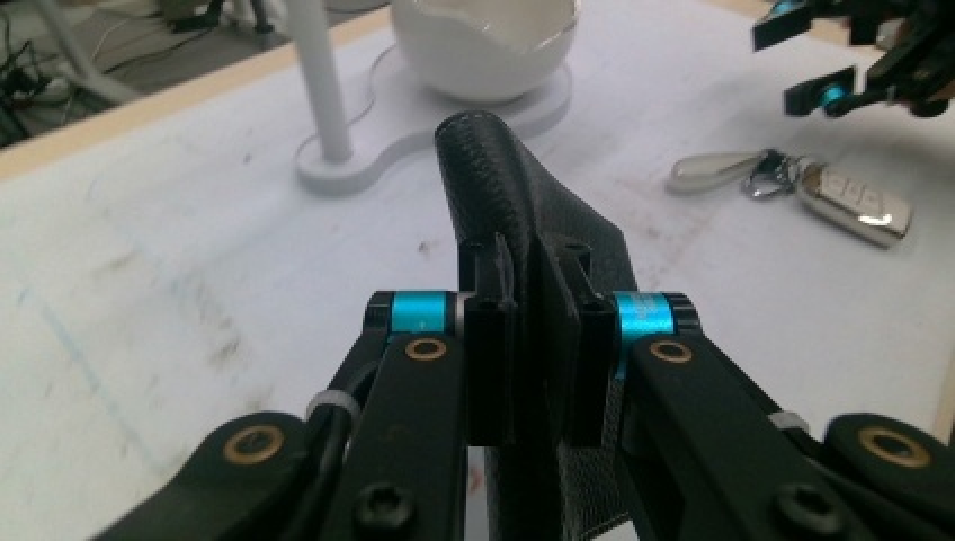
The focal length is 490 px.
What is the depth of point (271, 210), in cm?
31.4
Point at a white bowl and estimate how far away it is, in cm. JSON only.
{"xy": [483, 48], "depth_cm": 31.2}
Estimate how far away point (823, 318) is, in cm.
27.0
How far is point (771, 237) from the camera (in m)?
0.311
